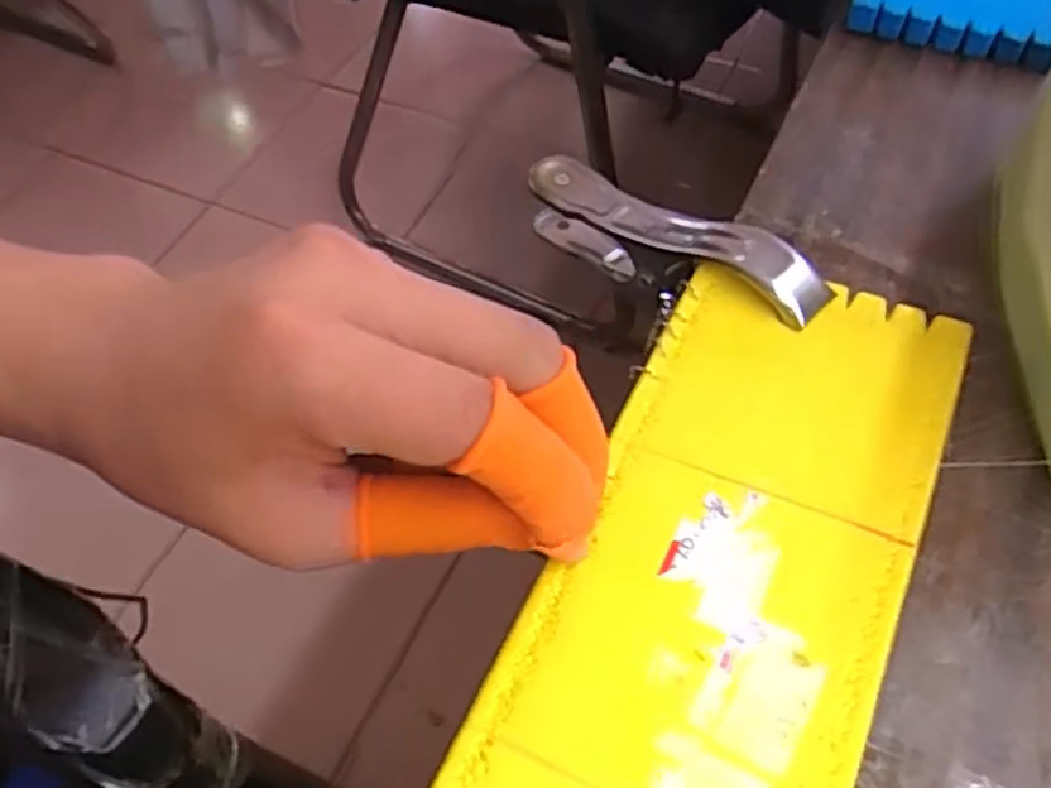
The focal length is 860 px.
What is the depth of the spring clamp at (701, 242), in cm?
29.2
